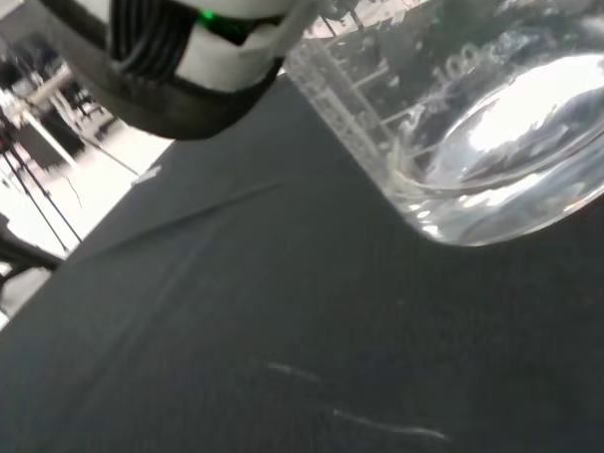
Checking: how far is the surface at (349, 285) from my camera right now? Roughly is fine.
Roughly 34cm.

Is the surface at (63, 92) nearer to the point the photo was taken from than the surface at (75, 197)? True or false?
False.

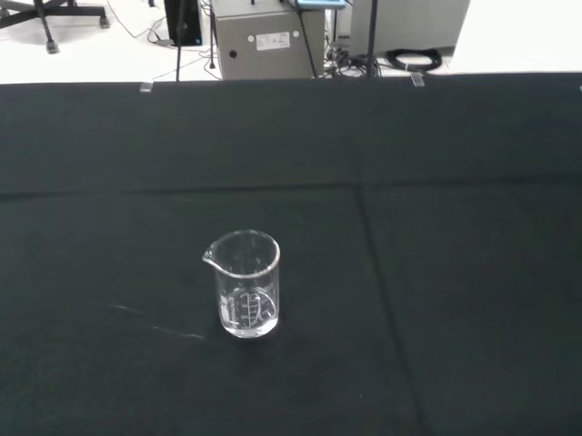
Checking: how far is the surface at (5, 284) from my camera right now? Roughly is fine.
Roughly 64cm.

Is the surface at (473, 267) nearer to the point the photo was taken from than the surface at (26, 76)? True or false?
True.

